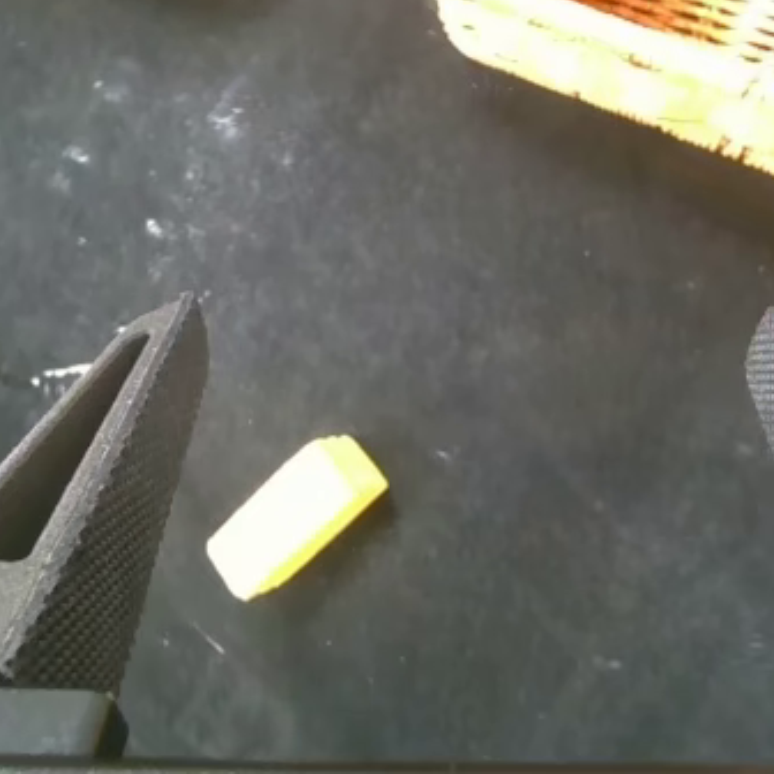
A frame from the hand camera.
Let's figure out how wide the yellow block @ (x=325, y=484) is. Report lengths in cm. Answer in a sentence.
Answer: The yellow block @ (x=325, y=484) measures 3.2cm across.
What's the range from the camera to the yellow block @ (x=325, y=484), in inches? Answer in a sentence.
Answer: The yellow block @ (x=325, y=484) sits 10.9in from the camera.
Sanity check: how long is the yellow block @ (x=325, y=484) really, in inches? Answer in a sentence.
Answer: End to end, the yellow block @ (x=325, y=484) spans about 2.8in.
